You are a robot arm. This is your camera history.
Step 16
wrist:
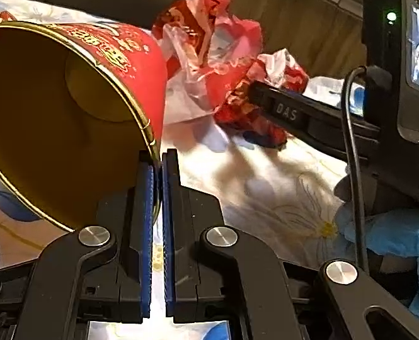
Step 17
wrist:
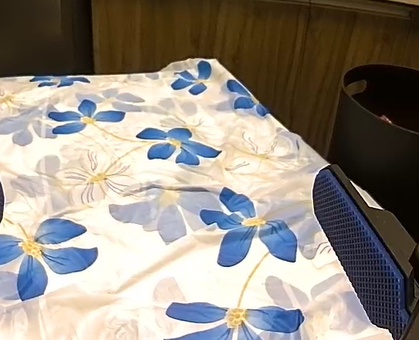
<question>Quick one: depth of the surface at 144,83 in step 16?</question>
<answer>Roughly 4.8 inches from the viewpoint.</answer>
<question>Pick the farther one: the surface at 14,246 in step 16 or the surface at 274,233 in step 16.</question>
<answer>The surface at 274,233 in step 16 is further away.</answer>
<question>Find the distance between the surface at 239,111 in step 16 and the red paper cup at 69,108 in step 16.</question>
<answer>Estimated: 6.4 inches.</answer>
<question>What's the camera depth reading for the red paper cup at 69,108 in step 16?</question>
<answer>Its depth is about 6.5 inches.</answer>
